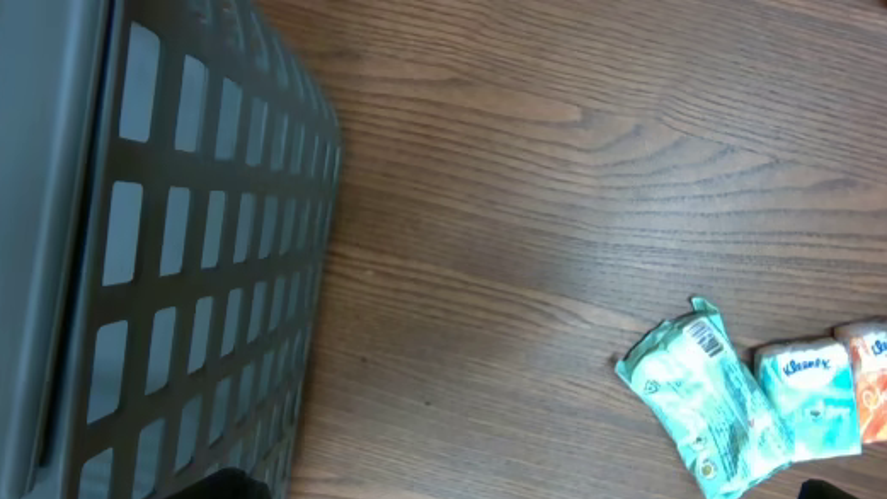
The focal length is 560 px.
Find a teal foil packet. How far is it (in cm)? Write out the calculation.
Position in the image: (683, 372)
Opposite edges: (657, 327), (762, 479)
Apparent size = √((762 - 657)² + (479 - 327)²) = 185 px
Physical size ≈ 11.6 cm
Distance = focal length × physical size / apparent size = 560 × 11.6 / 185 = 35.1 cm
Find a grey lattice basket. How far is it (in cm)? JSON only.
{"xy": [210, 162], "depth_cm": 17.0}
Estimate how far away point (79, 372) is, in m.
0.108
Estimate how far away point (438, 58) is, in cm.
35.4
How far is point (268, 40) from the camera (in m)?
0.210
